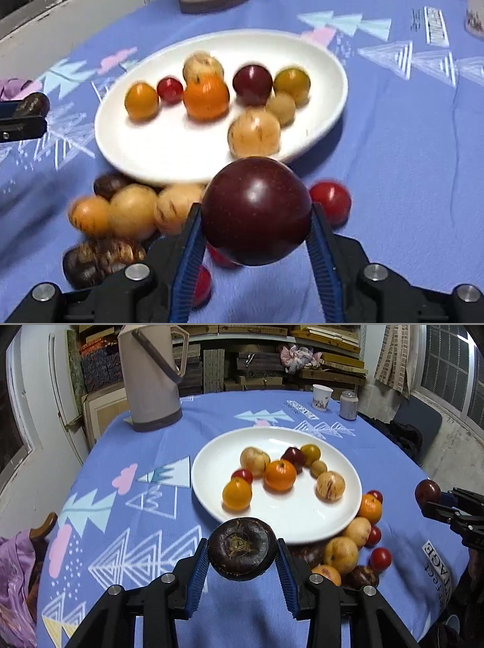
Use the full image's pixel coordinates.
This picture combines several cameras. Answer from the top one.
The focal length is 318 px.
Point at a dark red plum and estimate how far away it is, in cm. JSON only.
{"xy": [257, 211], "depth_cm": 9.9}
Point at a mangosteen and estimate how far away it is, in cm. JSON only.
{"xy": [34, 103], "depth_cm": 21.5}
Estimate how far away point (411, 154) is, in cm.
25.4
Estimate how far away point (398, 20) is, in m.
0.480
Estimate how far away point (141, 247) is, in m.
0.202
